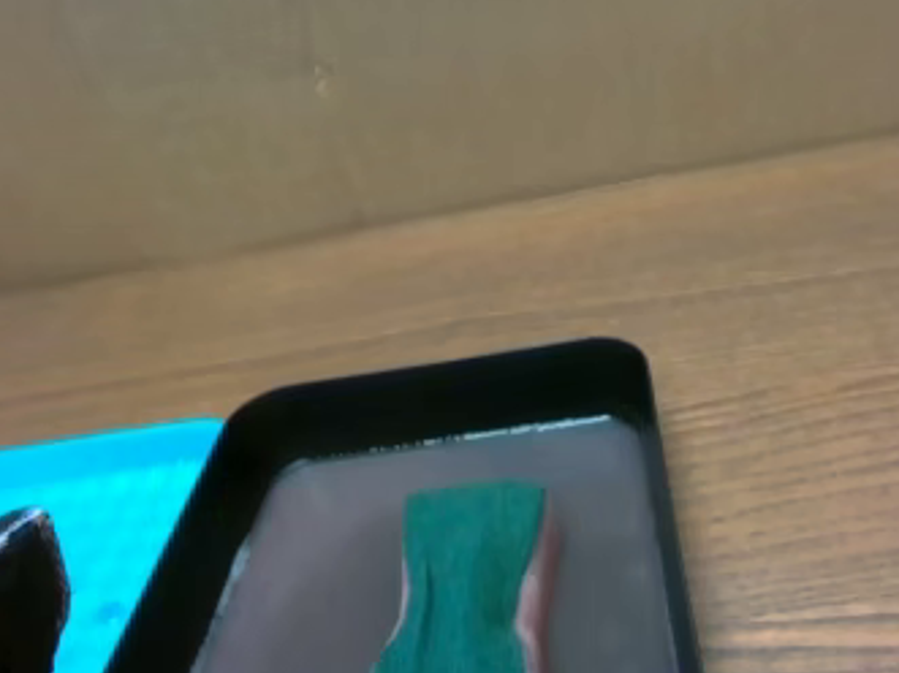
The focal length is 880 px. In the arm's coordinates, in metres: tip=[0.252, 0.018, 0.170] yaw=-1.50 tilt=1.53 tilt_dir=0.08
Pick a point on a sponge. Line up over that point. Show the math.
Sponge: pixel (468, 598)
Going straight down, the gripper lands: below the picture
Offset right in the picture: about -0.041 m
Offset up in the picture: about 0.134 m
Picture right, in the arm's axes = (cos(yaw), sin(yaw)) = (cos(-1.50), sin(-1.50)) = (0.071, -0.997)
Picture up, in the arm's axes = (-sin(yaw), cos(yaw)) = (0.997, 0.071)
Move = offset right * picture right + offset up * picture up = -0.041 * (0.071, -0.997) + 0.134 * (0.997, 0.071) = (0.131, 0.050) m
Goal = tip + move = (0.252, 0.018) + (0.131, 0.050) = (0.383, 0.068) m
Length of the move = sqrt(0.131^2 + 0.050^2) = 0.140 m
Already lined up (within 0.02 m)? 0.140 >= 0.02, so no
